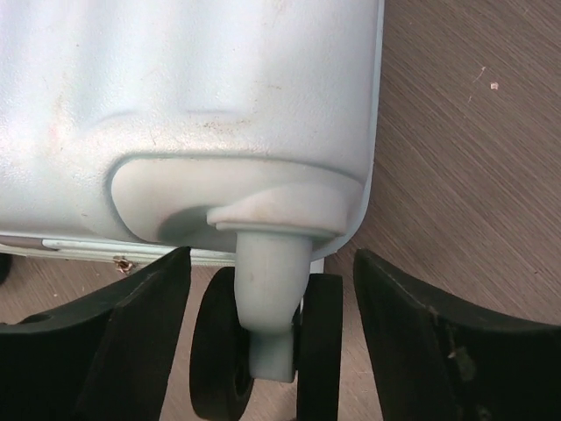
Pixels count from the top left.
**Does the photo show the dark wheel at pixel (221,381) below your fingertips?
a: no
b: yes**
b: yes

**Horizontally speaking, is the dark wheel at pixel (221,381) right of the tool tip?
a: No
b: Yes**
a: No

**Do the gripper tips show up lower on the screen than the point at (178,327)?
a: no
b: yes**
a: no

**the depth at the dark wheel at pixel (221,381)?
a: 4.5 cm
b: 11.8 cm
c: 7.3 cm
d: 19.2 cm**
b: 11.8 cm

